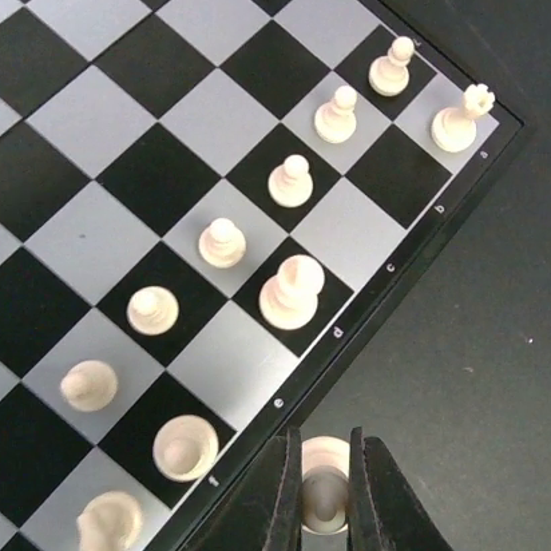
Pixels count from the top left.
| approx. length of the stray pawn at (389, 70) | 2.2 centimeters |
| the board at (95, 107) depth from viewpoint | 18.6 centimeters |
| depth of the stray pawn at (389, 70) | 20.0 centimeters |
| the stray pawn at (389, 70) grasp width | 1.3 centimeters |
